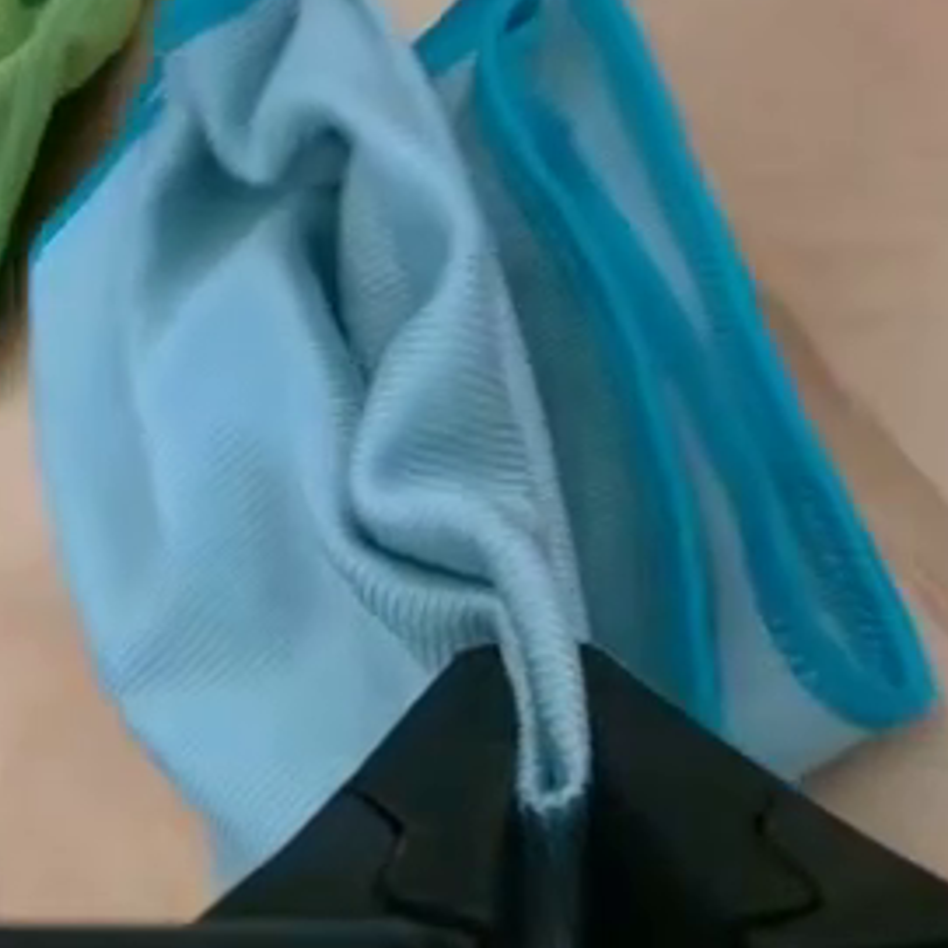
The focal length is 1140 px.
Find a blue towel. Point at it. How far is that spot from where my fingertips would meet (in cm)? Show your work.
Where the fingertips would meet: pixel (523, 694), depth: about 10.9 cm
Blue towel: pixel (425, 432), depth: about 12.2 cm
Ahead = object depth - fingertip depth = 12.2 - 10.9 = 1.3 cm
Right of the fingertips: about -0.9 cm
Down from the fingertips: about -2.6 cm
Distance = sqrt(ahead^2 + right^2 + down^2) = sqrt(1.3^2 + (-0.9)^2 + (-2.6)^2) = 3.0 cm
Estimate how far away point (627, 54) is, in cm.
18.2
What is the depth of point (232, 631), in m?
0.14
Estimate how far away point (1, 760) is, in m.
0.24
